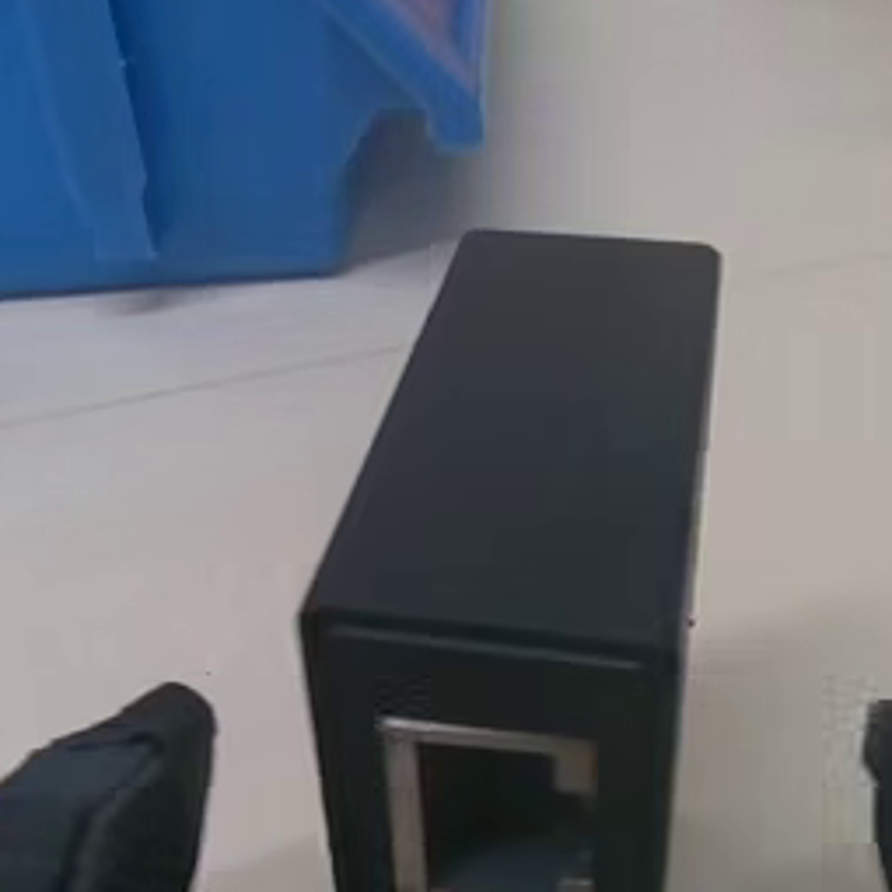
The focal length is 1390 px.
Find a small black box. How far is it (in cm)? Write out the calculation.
Position in the image: (515, 690)
Edges: (310, 705), (676, 740)
Size in pixels = sqrt((676 - 310)^2 + (740 - 705)^2) = 368 px
Real size ≈ 2.1 cm
Depth = focal length * real size / size in pixels = 1390 * 2.1 / 368 = 7.9 cm
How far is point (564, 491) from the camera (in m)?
0.09
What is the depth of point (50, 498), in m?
0.20
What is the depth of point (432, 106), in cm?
21.9
